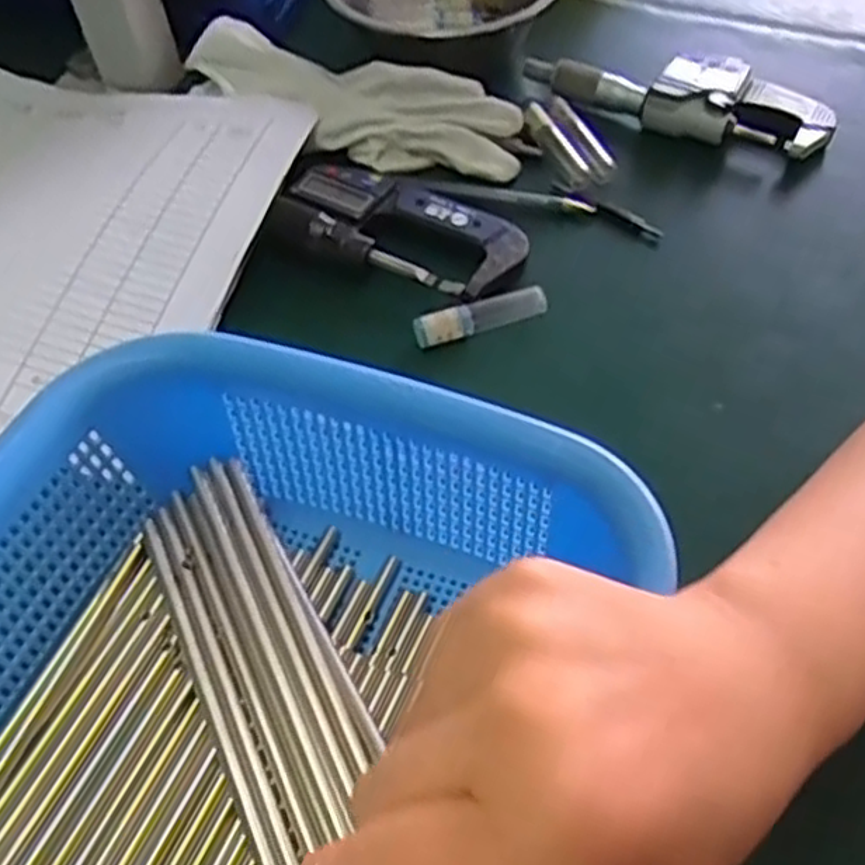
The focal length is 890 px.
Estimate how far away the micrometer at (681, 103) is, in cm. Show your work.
Edges: (524, 67), (837, 123)
True span ≈ 16.6 cm
Span in pixels = sqrt((837 - 524)^2 + (123 - 67)^2) = 318 px
Distance from the camera = focal length * true span / span in pixels = 890 * 16.6 / 318 = 46.5 cm
